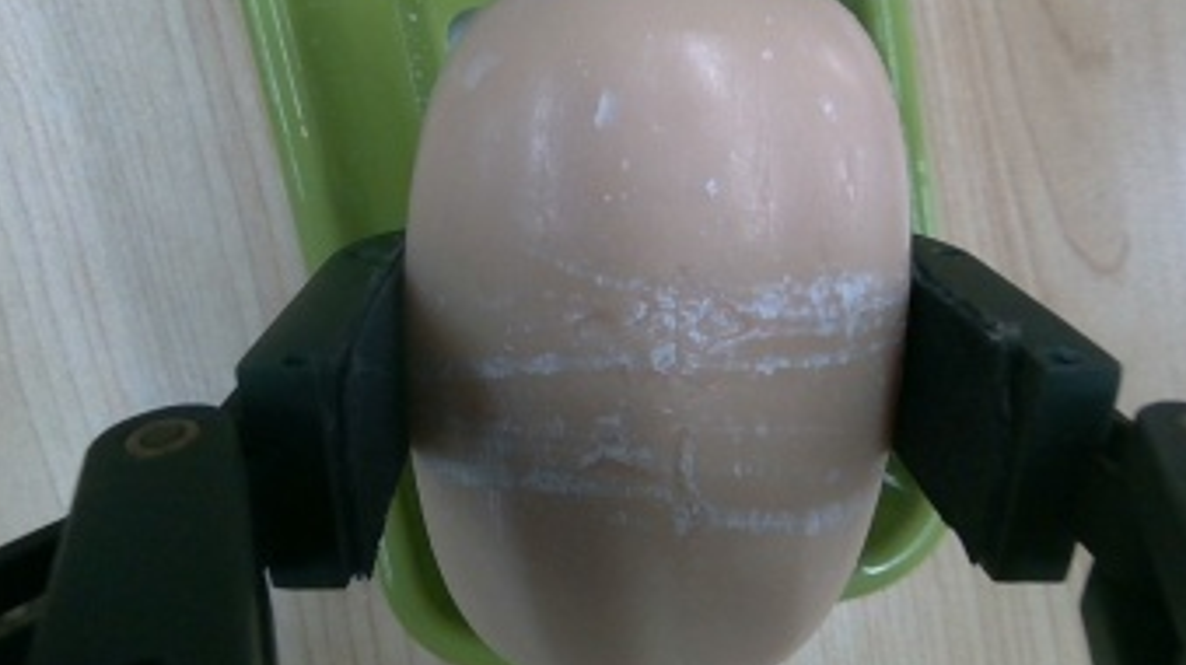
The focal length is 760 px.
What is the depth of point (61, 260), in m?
0.137
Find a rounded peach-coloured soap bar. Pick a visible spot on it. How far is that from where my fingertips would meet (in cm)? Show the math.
Where the fingertips would meet: at (660, 306), depth ≈ 11.2 cm
Rounded peach-coloured soap bar: at (659, 229), depth ≈ 7.3 cm
Ahead = object depth - fingertip depth = 7.3 - 11.2 = -3.9 cm
Right of the fingertips ≈ -0.3 cm
Down from the fingertips ≈ -1.0 cm
Straight-line distance = √(ahead² + right² + down²) = √((-3.9)² + (-0.3)² + (-1.0)²) = 4.0 cm
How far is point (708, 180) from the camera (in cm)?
7.3
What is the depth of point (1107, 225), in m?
0.155
